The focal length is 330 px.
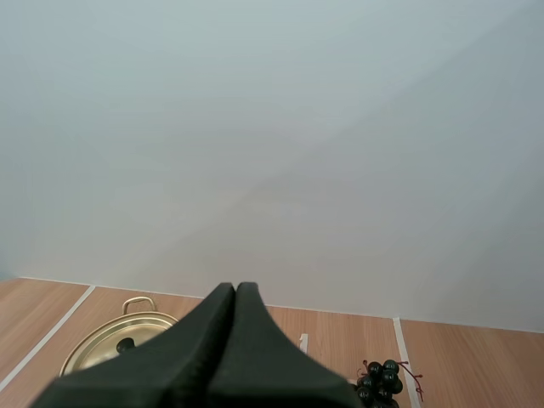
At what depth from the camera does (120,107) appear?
0.484m

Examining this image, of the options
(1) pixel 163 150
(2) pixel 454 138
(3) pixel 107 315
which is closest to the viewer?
(2) pixel 454 138

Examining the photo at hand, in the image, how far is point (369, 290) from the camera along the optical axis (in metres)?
0.581

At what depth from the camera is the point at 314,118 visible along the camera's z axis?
0.450 m

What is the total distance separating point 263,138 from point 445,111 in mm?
243

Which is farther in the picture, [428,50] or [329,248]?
[329,248]

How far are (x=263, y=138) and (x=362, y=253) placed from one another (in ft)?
0.816

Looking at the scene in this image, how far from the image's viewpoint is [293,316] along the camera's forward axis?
61.1 cm

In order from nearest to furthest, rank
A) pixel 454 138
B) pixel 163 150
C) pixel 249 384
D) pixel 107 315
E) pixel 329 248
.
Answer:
pixel 249 384
pixel 454 138
pixel 163 150
pixel 329 248
pixel 107 315

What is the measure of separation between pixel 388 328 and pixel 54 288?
0.670 meters

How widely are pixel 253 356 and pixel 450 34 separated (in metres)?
0.444

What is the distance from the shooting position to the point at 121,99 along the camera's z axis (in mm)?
478

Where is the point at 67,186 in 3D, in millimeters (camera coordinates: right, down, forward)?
(-362, -36, 572)

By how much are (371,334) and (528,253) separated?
0.902 feet

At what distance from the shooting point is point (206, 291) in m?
0.644

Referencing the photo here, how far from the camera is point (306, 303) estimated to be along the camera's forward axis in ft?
2.027

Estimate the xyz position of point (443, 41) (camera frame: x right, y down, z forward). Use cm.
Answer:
(19.9, -19.6, 38.4)

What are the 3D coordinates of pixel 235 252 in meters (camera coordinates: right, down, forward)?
(-0.068, 0.081, 0.587)

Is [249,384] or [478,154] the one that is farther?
[478,154]

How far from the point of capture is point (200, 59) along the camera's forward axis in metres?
0.434

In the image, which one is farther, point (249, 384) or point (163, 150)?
point (163, 150)

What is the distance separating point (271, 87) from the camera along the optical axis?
43.8 centimetres

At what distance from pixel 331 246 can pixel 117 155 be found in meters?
0.376
